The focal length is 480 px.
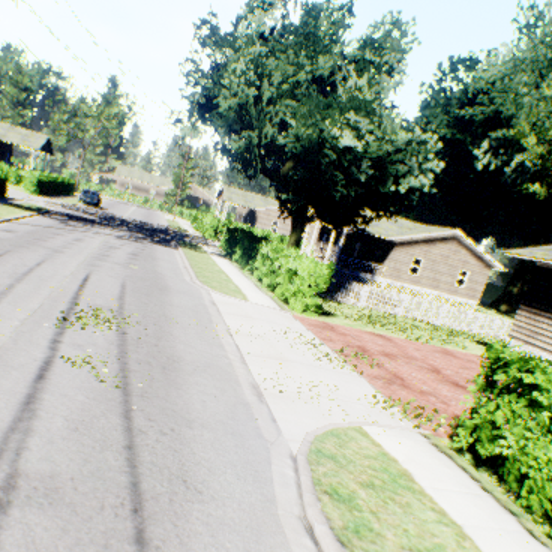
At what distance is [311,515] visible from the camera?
17.1 feet

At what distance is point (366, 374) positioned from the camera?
41.7ft

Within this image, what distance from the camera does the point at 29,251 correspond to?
56.2 ft

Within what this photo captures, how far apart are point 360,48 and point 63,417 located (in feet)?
77.2

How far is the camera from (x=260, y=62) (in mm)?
22922

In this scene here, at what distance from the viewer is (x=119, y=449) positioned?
18.5ft

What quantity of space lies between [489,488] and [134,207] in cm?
7665

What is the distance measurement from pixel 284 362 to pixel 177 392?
3.99 metres

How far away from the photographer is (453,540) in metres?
5.49

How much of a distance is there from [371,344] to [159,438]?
39.4ft

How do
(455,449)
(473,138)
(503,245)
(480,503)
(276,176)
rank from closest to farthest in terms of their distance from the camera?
(480,503)
(455,449)
(276,176)
(473,138)
(503,245)

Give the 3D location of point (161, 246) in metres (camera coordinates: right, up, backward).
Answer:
(-7.38, 1.70, -30.86)

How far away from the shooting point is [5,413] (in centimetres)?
576

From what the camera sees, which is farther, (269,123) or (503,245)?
(503,245)

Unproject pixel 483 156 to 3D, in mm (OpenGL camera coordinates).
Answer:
(21379, 11879, -53322)

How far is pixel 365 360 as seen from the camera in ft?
46.8

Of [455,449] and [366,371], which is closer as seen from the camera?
[455,449]

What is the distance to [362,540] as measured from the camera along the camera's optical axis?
196 inches

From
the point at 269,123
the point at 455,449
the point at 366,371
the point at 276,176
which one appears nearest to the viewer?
the point at 455,449

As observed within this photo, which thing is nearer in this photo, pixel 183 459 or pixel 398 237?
pixel 183 459

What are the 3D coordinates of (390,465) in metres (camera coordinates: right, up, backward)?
(1.76, -2.94, -7.13)

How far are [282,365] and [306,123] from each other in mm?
11418

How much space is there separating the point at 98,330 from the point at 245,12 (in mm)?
20562
